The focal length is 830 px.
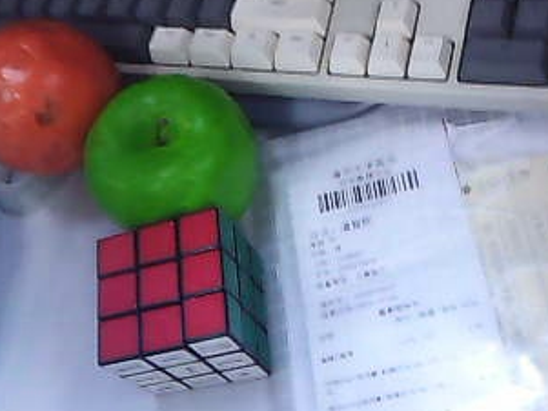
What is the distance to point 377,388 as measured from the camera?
346mm

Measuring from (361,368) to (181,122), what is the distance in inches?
5.19

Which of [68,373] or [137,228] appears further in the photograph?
[68,373]

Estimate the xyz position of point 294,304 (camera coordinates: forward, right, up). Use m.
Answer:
(0.378, 0.009, -0.045)

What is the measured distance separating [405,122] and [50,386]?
0.214m

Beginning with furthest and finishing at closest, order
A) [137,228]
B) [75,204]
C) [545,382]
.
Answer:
[75,204], [137,228], [545,382]

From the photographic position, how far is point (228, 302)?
0.334 meters

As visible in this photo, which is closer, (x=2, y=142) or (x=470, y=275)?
(x=470, y=275)

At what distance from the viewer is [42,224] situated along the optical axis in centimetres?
45.0

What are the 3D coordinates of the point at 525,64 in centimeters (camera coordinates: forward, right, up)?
(35.5, 10.8, 6.1)

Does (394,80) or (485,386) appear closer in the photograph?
(485,386)

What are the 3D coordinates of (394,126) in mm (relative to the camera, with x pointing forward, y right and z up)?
(398, 58, 38)

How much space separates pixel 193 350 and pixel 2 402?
0.132 meters

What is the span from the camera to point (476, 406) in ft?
1.079

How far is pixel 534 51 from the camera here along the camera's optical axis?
35.3 cm

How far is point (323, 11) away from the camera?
400 mm

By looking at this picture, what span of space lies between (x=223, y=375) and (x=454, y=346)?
0.100 m

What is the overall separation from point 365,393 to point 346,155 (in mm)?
115

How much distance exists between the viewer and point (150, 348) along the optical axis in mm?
334

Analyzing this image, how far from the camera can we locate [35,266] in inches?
17.33

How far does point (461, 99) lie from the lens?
1.218ft

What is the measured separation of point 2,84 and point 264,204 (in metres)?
0.136

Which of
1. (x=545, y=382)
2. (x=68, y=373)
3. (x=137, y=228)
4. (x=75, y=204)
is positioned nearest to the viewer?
(x=545, y=382)
